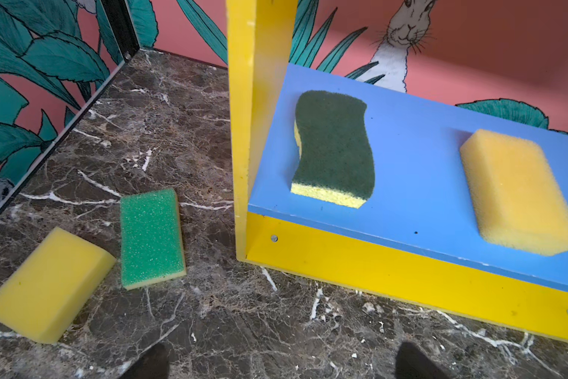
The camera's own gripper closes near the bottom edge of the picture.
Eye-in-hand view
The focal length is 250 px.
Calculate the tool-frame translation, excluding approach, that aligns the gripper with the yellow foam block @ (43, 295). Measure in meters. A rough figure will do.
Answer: Left 0.25 m / down 0.11 m.
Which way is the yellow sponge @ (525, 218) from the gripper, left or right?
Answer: Right.
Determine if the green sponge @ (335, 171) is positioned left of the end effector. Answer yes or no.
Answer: No.
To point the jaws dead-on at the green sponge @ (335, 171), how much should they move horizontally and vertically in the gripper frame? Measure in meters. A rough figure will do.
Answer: Right 0.05 m / up 0.02 m.
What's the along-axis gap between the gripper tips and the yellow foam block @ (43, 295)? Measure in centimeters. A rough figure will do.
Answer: 14 cm.
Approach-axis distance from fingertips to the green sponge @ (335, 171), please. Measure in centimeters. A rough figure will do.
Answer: 14 cm.
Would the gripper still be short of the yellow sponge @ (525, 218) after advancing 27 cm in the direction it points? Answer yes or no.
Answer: No.
